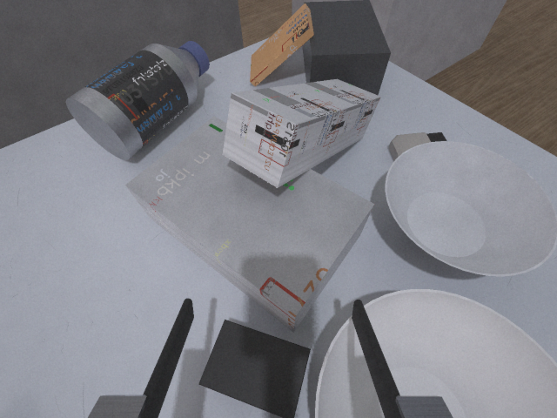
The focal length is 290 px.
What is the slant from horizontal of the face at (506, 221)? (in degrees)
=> 52
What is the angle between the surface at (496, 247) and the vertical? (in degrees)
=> 38
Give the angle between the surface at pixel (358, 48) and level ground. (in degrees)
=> 0
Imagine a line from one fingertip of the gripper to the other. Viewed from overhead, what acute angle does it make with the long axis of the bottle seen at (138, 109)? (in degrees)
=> 59
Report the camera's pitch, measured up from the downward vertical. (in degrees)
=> 33
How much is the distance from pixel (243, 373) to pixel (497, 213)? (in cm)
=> 19.5
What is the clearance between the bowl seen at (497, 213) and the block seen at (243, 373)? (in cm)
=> 8.3
